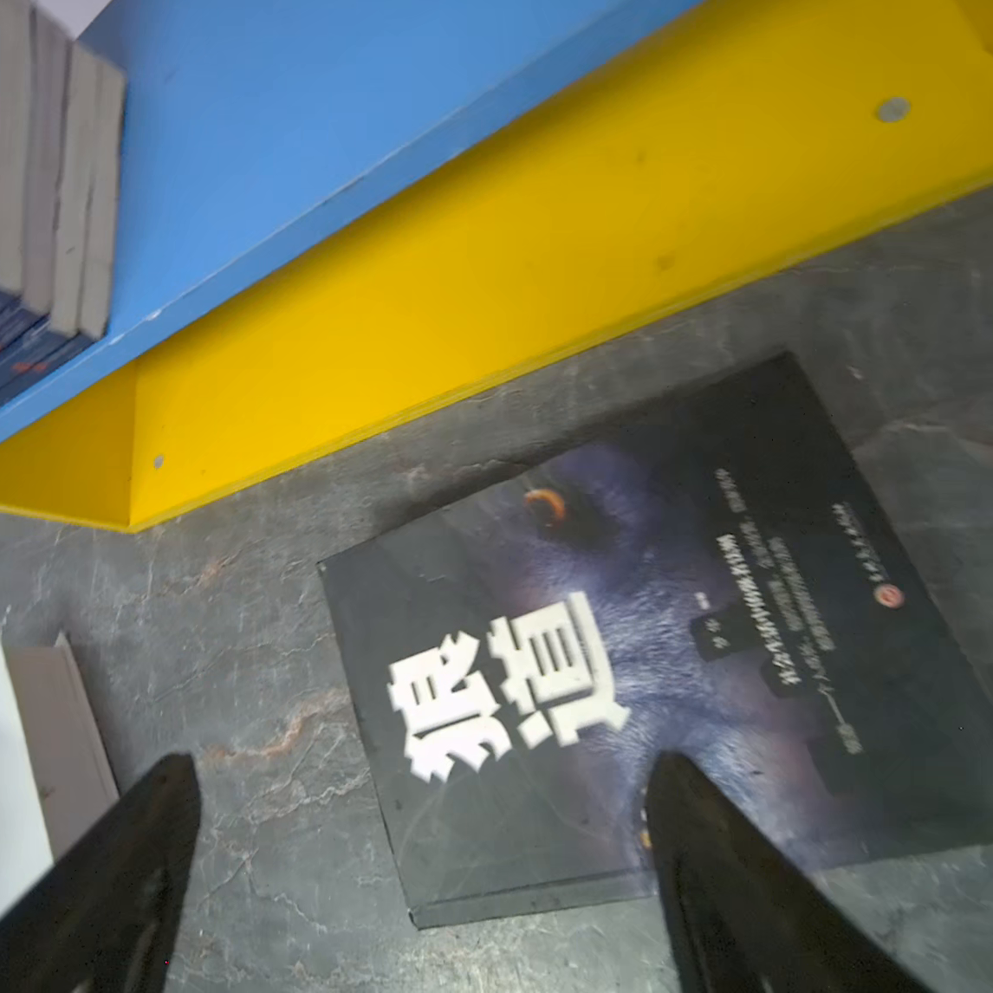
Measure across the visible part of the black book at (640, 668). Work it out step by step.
Real span ≈ 21.2 cm
Edges: (365, 745), (926, 590)
Span in the image = √((926 − 365)² + (745 − 590)²) = 582 px
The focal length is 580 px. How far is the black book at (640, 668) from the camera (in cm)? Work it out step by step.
Depth = focal length × real span / span in the image = 580 × 21.2 / 582 = 21.1 cm
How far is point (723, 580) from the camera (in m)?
0.211
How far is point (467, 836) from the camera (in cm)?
23.8
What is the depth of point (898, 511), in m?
0.200
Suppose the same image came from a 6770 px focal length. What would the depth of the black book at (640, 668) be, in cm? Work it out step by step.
Depth = focal length × real span / span in the image = 6770 × 21.2 / 582 = 246.6 cm
